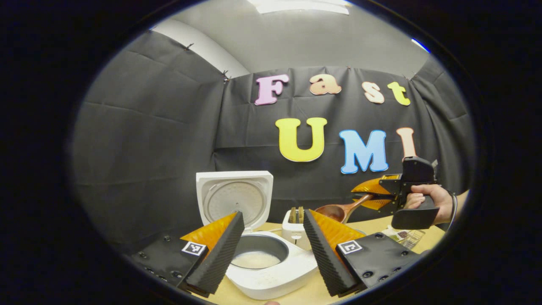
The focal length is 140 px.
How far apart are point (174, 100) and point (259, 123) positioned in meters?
0.666

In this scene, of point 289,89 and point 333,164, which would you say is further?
point 289,89

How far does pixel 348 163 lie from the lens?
79.4 centimetres

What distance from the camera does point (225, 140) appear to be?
104.4 centimetres

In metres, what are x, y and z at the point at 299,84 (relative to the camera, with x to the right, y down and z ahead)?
(0.224, -0.640, 0.961)

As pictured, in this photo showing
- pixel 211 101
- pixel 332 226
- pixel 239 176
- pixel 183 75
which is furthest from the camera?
pixel 211 101

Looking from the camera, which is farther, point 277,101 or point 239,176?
point 277,101

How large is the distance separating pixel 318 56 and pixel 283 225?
287.1cm

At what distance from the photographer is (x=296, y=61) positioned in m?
2.054

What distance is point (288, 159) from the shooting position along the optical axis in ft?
2.989

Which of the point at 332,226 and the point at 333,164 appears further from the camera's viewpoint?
the point at 333,164

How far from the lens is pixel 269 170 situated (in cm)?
93.5

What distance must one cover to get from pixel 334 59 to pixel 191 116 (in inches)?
104.06

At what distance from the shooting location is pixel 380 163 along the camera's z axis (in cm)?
71.3

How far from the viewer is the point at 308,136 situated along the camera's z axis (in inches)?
35.62

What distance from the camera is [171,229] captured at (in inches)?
21.56

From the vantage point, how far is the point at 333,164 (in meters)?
0.826

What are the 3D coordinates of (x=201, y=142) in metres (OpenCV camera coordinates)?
(-0.528, -0.092, 0.920)

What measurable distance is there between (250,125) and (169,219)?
975 millimetres

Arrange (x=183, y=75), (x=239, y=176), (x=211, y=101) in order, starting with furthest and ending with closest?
(x=211, y=101)
(x=183, y=75)
(x=239, y=176)

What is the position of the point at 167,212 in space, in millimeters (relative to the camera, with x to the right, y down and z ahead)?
(-640, 407, 574)

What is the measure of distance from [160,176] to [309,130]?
102.8 cm

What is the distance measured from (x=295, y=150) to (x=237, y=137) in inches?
18.27
